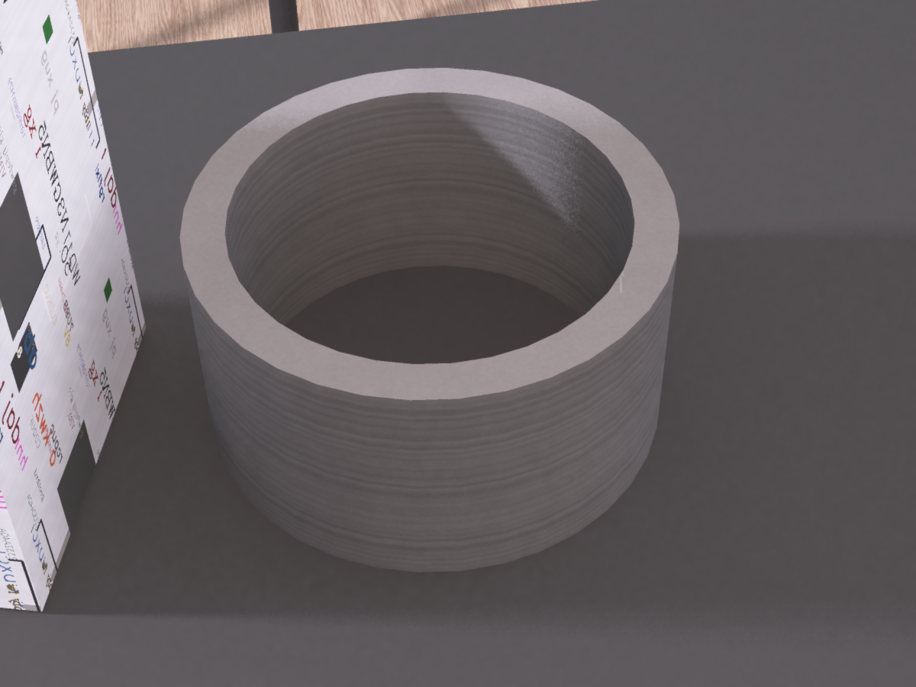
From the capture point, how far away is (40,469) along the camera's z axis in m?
0.289

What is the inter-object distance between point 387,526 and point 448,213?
84mm

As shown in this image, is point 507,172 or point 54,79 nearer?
point 54,79

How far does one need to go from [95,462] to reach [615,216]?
0.373ft

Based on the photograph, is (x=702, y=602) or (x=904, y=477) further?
(x=904, y=477)

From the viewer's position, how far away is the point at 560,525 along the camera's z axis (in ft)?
0.995

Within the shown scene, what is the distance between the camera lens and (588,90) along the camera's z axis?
1.330ft

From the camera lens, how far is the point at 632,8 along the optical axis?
43.0 cm

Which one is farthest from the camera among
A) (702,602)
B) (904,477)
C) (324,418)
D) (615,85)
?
(615,85)

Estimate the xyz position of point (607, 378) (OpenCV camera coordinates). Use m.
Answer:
(0.026, 0.006, 0.282)

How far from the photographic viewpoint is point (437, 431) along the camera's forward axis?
274 millimetres

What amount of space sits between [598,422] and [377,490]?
1.63 inches

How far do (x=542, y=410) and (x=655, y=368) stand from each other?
0.113ft

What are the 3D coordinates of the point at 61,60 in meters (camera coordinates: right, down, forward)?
(-0.069, -0.050, 0.283)

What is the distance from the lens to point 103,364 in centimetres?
32.0

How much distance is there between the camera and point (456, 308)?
351mm

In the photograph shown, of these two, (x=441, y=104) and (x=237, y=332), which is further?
(x=441, y=104)

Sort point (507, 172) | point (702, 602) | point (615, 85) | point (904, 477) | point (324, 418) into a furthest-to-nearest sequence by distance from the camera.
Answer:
point (615, 85) > point (507, 172) > point (904, 477) > point (702, 602) > point (324, 418)

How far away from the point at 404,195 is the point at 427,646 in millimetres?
102

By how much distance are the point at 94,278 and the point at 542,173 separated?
9.3 cm

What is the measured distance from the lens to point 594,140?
0.315m

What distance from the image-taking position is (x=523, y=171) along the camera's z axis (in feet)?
1.098

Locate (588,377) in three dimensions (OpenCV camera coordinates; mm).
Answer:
(23, 6, 277)
